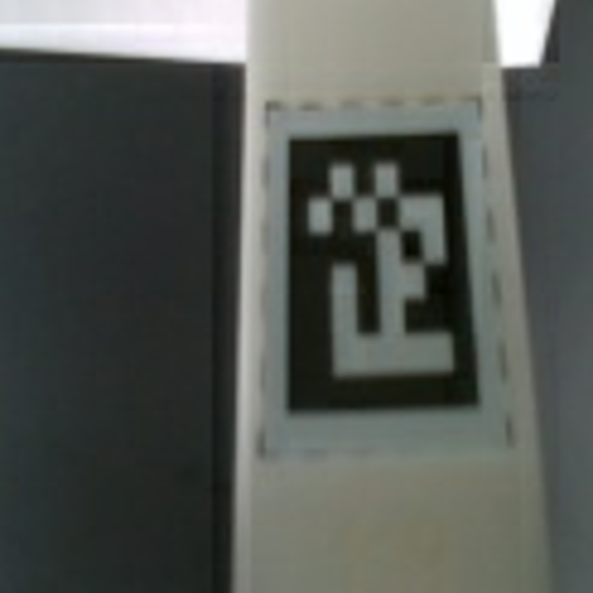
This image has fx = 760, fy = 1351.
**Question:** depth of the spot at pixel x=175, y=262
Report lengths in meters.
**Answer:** approximately 0.260 meters

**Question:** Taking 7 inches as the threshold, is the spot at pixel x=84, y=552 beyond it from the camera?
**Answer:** yes

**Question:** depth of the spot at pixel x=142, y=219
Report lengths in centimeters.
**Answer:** approximately 25.0 centimeters

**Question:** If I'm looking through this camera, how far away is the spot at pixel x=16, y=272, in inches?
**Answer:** approximately 10.3 inches

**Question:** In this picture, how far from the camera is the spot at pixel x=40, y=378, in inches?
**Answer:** approximately 11.4 inches

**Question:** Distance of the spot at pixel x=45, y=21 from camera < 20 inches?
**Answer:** yes

